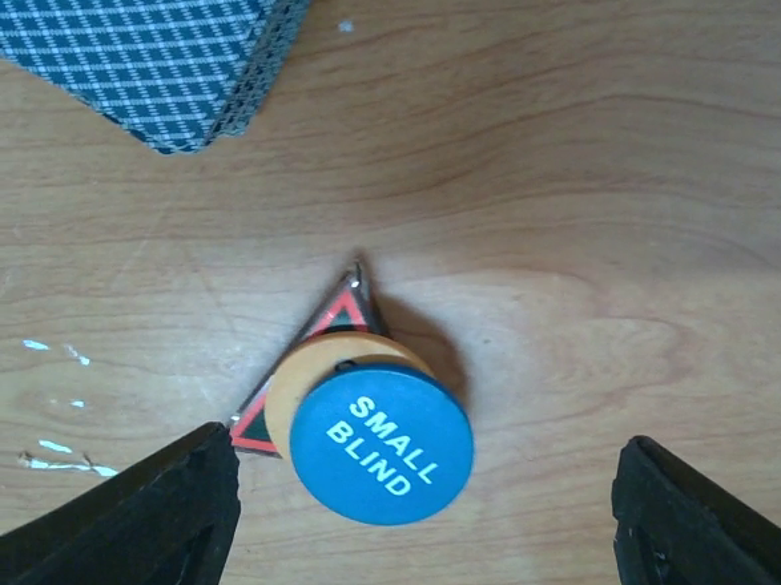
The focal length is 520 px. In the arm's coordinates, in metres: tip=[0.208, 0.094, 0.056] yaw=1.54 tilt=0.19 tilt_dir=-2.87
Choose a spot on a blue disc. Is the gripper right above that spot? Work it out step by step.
Blue disc: pixel (379, 435)
Where the gripper would land: (444, 337)
Offset right in the image ≈ -0.015 m
Offset up in the image ≈ -0.019 m
Image right, in the arm's axes = (cos(yaw), sin(yaw)) = (cos(1.54), sin(1.54)) = (0.031, 1.000)
Image up, in the arm's axes = (-sin(yaw), cos(yaw)) = (-1.000, 0.031)
Move = offset right × image right + offset up × image up = -0.015 × (0.031, 1.000) + (-0.019) × (-1.000, 0.031) = (0.019, -0.016) m
Target = tip + move = (0.208, 0.094) + (0.019, -0.016) = (0.227, 0.078) m
Distance to move = √(0.019² + (-0.016)²) = 0.025 m
Lined up (within 0.02 m)? 0.025 ≥ 0.02, so no
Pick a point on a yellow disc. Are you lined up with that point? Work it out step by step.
Yellow disc: pixel (314, 359)
Where the gripper would land: (444, 337)
Offset right in the image ≈ -0.032 m
Offset up in the image ≈ 0.000 m
Image right, in the arm's axes = (cos(yaw), sin(yaw)) = (cos(1.54), sin(1.54)) = (0.031, 1.000)
Image up, in the arm's axes = (-sin(yaw), cos(yaw)) = (-1.000, 0.031)
Move = offset right × image right + offset up × image up = -0.032 × (0.031, 1.000) + 0.000 × (-1.000, 0.031) = (-0.001, -0.032) m
Target = tip + move = (0.208, 0.094) + (-0.001, -0.032) = (0.207, 0.062) m
Distance to move = √((-0.001)² + (-0.032)²) = 0.032 m
Lined up (within 0.02 m)? 0.032 ≥ 0.02, so no
